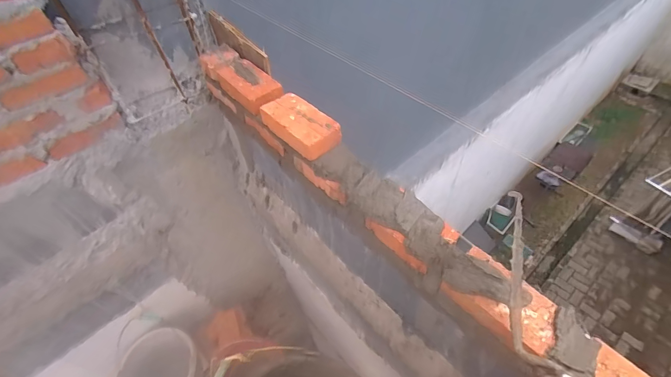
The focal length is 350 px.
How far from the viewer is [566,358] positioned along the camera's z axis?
416 millimetres

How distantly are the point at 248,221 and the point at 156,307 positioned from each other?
40.4 cm

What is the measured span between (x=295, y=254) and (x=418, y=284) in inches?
24.08

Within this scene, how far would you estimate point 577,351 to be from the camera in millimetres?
418

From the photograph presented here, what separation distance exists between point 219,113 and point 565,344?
0.87 metres

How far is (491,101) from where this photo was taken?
7.324ft

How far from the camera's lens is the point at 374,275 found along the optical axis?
683mm

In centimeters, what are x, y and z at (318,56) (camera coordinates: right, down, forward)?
(-7.1, -55.6, 146.3)

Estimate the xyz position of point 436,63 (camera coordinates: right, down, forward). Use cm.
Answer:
(53.8, -66.6, 184.8)

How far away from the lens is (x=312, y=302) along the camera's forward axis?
5.426 feet

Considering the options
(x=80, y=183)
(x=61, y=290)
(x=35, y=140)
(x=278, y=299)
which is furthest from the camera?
(x=278, y=299)

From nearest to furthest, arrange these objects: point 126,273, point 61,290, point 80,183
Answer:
point 80,183 → point 61,290 → point 126,273

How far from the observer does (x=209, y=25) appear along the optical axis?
2.895ft

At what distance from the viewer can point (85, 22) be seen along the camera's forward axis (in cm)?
67.9

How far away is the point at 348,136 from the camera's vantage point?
183.0 cm

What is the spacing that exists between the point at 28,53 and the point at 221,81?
32.5 cm

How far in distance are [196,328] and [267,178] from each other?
75.1cm

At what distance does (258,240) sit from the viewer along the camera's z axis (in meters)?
1.40

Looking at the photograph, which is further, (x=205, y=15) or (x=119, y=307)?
(x=119, y=307)

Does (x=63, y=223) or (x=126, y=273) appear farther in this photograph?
(x=126, y=273)

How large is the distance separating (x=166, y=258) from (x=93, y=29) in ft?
2.13

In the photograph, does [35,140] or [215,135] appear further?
[215,135]

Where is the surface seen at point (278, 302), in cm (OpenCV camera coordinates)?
(-26.7, 53.1, 162.5)
